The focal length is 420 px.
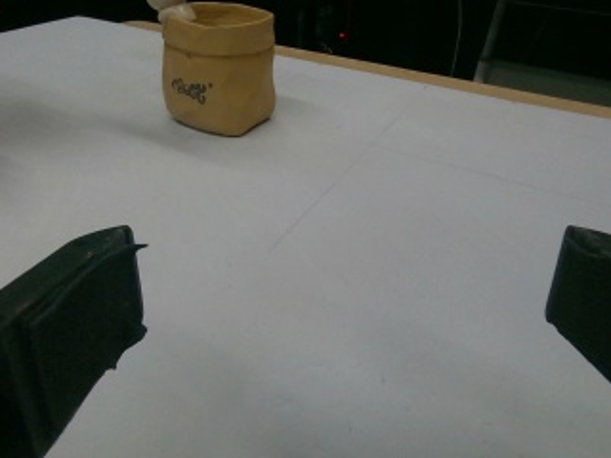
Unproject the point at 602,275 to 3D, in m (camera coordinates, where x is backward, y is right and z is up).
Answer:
(-0.075, 0.054, -0.009)

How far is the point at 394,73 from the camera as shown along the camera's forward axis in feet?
1.54

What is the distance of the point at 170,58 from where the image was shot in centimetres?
28.9

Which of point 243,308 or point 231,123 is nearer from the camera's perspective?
point 243,308

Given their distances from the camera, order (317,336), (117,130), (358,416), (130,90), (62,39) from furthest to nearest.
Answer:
1. (62,39)
2. (130,90)
3. (117,130)
4. (317,336)
5. (358,416)

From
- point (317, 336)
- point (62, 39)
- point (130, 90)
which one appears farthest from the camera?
point (62, 39)

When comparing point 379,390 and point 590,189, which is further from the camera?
point 590,189

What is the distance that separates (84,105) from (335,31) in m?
1.84

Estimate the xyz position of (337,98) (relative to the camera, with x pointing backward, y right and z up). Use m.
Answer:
(-0.370, 0.028, 0.117)

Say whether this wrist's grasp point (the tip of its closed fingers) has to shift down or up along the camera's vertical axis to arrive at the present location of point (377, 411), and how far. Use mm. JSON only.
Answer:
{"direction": "down", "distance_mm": 57}

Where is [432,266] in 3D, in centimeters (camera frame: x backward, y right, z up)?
(-20.4, 6.2, -1.8)

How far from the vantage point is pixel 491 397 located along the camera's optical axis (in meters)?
0.15

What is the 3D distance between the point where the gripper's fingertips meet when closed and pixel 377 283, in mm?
86

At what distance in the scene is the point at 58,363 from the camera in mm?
61

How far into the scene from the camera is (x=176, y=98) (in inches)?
11.94

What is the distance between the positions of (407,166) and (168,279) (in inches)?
6.71

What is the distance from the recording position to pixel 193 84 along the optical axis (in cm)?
28.9

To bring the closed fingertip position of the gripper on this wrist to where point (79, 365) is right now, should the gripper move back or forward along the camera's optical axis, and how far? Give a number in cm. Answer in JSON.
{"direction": "back", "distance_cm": 4.6}

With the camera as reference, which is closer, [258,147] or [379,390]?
[379,390]

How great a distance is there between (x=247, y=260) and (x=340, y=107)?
7.93 inches

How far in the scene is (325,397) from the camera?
14.8 centimetres

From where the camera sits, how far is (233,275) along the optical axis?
0.19 metres

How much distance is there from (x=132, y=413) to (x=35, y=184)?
0.573ft

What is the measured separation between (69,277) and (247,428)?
96 millimetres

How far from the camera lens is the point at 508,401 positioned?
14.9 centimetres

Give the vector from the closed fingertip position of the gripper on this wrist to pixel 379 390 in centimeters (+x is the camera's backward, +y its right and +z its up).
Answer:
(-3.9, 1.7, -5.2)

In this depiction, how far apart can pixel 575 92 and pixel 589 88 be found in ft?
0.13
